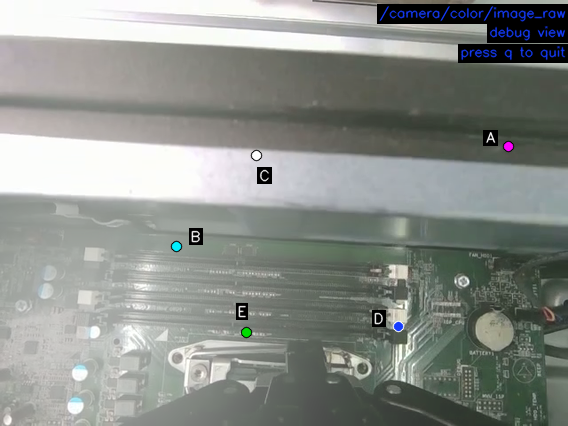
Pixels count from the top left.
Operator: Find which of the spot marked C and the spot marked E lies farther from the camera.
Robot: The spot marked E, by depth.
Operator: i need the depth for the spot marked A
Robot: 3.9 cm or so.
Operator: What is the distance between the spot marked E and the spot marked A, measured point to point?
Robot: roughly 16.1 cm
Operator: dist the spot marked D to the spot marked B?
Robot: About 11.8 cm, straight-line.
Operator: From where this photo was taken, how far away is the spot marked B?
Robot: About 18.5 cm from the camera.
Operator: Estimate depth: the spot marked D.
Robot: About 16.8 cm from the camera.
